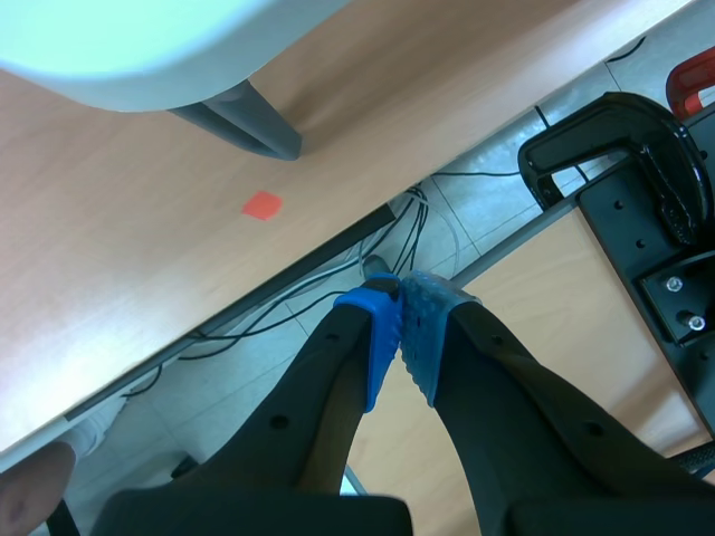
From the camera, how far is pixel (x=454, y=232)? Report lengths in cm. about 100.9 centimeters
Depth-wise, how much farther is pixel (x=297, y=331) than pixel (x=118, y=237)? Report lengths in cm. about 72.8 centimeters
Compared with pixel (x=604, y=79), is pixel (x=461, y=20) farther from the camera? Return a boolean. false
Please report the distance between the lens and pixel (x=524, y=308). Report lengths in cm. about 31.0 centimeters
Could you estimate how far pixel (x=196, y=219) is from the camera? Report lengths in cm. about 33.0 centimeters
